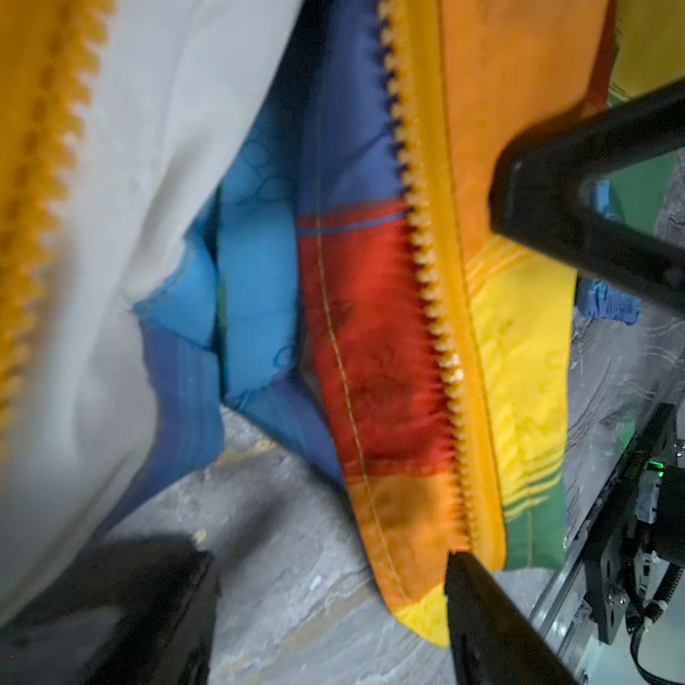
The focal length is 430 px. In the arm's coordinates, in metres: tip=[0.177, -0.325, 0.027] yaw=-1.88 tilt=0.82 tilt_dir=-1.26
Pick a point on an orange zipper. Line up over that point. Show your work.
Orange zipper: pixel (61, 25)
Spot straight below the gripper: (272, 542)
Offset right in the picture ~ -0.051 m
Offset up in the picture ~ 0.082 m
Picture right, in the arm's axes = (cos(yaw), sin(yaw)) = (cos(-1.88), sin(-1.88)) = (-0.304, -0.953)
Picture up, in the arm's axes = (-sin(yaw), cos(yaw)) = (0.953, -0.304)
Move = offset right * picture right + offset up * picture up = -0.051 * (-0.304, -0.953) + 0.082 * (0.953, -0.304) = (0.094, 0.024) m
Target = tip + move = (0.177, -0.325) + (0.094, 0.024) = (0.271, -0.301) m
Distance to move = sqrt(0.094**2 + 0.024**2) = 0.097 m
Lined up already (within 0.02 m)? 0.097 >= 0.02, so no
